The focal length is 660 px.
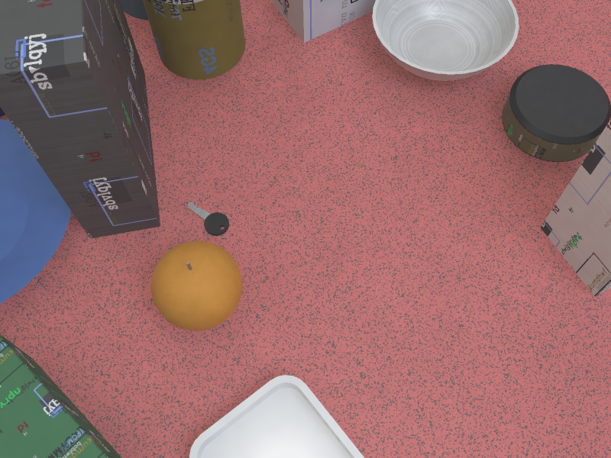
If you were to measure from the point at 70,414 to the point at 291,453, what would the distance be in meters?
0.151

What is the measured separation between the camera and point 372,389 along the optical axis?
485mm

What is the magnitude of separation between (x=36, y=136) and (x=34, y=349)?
0.577 feet

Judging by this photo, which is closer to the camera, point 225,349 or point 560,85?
point 225,349

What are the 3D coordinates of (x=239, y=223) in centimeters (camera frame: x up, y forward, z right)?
(0.5, 55.0, -5.5)

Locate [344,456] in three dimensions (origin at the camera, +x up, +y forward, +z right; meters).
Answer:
(-0.159, 0.460, 0.027)

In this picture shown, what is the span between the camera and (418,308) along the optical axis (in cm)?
51.3

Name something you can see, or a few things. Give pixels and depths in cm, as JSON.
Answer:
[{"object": "bowl", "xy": [446, 35], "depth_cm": 63.6}, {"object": "can", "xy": [555, 112], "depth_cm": 55.4}, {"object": "key", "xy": [211, 220], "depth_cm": 54.8}]

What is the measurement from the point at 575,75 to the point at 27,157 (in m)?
0.478

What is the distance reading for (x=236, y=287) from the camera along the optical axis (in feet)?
1.567

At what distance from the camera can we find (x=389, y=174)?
57.0cm

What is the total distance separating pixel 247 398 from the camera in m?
0.466

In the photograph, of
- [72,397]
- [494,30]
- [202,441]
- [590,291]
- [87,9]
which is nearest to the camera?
[87,9]

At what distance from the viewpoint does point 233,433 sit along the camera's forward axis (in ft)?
1.537

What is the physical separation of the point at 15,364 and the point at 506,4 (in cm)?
50.6

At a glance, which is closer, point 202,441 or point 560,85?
point 202,441

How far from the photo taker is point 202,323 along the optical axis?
1.545ft

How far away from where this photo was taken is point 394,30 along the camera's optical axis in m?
0.629
